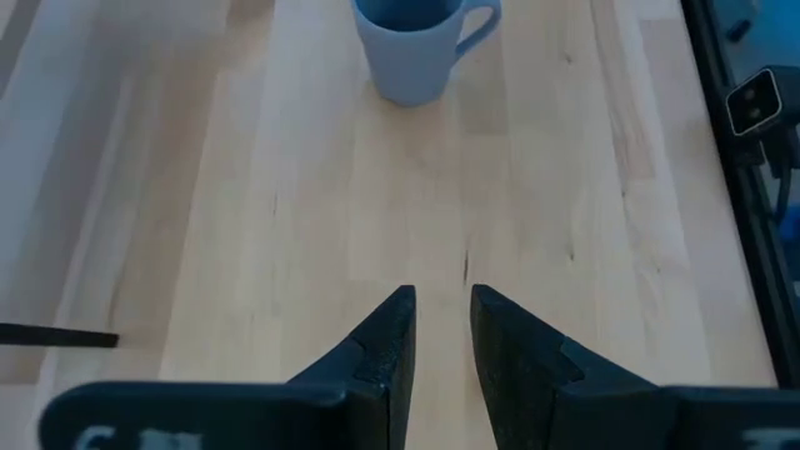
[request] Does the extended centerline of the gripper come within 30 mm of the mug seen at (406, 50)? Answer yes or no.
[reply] No
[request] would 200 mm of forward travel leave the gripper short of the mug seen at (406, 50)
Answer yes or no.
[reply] Yes
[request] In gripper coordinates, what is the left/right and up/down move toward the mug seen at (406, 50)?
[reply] Left: 8 mm, up: 78 mm
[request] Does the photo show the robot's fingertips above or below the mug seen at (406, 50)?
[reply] Below
